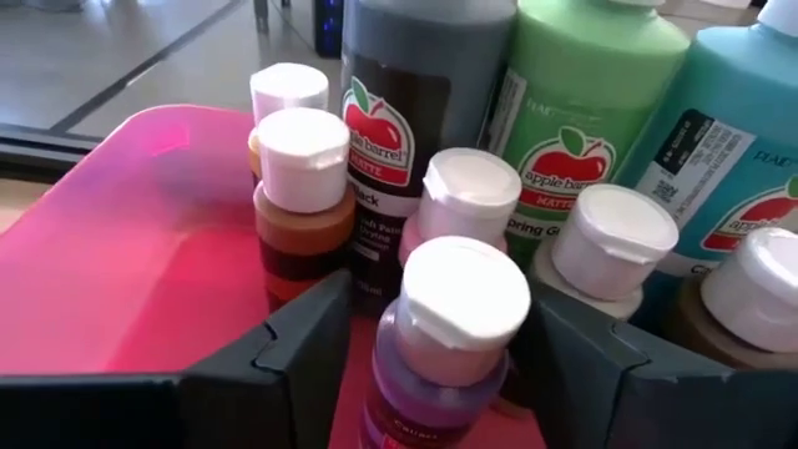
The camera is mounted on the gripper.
After mirroring the image left-to-right, would the purple bottle @ x=444, y=343 sit to the right or left of the brown-orange bottle @ x=303, y=198? Left
In this frame rotated by 180 degrees, is the purple bottle @ x=444, y=343 to the right or left of the brown-orange bottle @ x=303, y=198? Left
If you slide a sheet of paper down over the printed photo from its top edge, which of the brown-orange bottle @ x=303, y=198 or the purple bottle @ x=444, y=343 gets hidden first? The brown-orange bottle
Suppose a lens blur is added that grows stronger with distance from the camera. Which of the purple bottle @ x=444, y=343 or the brown-orange bottle @ x=303, y=198 would be less blurred? The purple bottle
